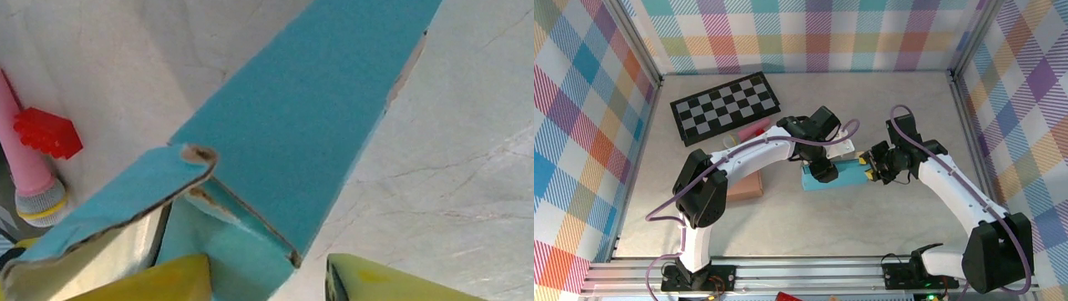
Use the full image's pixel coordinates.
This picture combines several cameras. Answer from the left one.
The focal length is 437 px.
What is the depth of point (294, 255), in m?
0.080
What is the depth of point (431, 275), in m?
0.247
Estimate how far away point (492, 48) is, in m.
0.161
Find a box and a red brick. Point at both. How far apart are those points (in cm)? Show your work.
Box: pixel (311, 99), depth ≈ 10.0 cm
Red brick: pixel (49, 132), depth ≈ 37.6 cm
Gap across the image ≈ 19.7 cm
Depth gap = 37.6 - 10.0 = 27.6 cm
Straight-line distance = sqrt(gap across the image^2 + depth gap^2) = sqrt(19.7^2 + 27.6^2) = 33.9 cm
